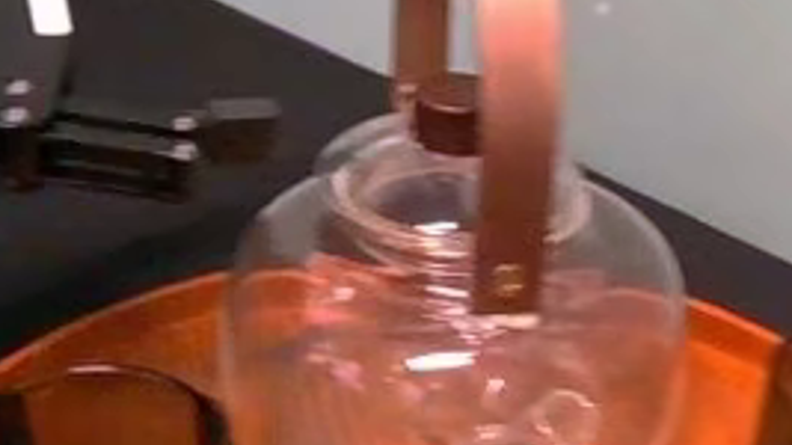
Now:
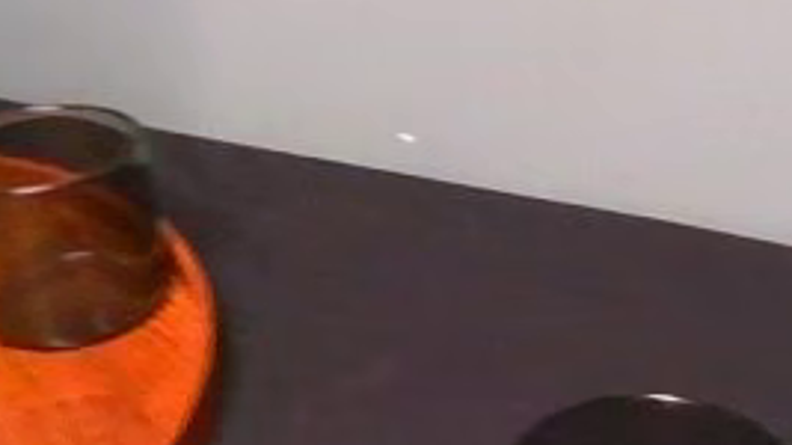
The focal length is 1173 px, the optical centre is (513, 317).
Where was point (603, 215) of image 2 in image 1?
out of view
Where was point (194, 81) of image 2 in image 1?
out of view
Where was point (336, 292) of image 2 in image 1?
out of view
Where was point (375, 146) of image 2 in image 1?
out of view
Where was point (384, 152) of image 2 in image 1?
out of view
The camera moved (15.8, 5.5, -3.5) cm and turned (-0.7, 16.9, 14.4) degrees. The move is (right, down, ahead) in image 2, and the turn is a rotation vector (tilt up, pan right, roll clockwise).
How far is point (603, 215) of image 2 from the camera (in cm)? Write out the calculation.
Match in image 1: out of view, so can't triangulate
Depth ~ 46.5 cm
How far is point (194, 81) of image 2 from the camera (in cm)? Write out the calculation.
Match in image 1: out of view, so can't triangulate
Depth ~ 53.6 cm
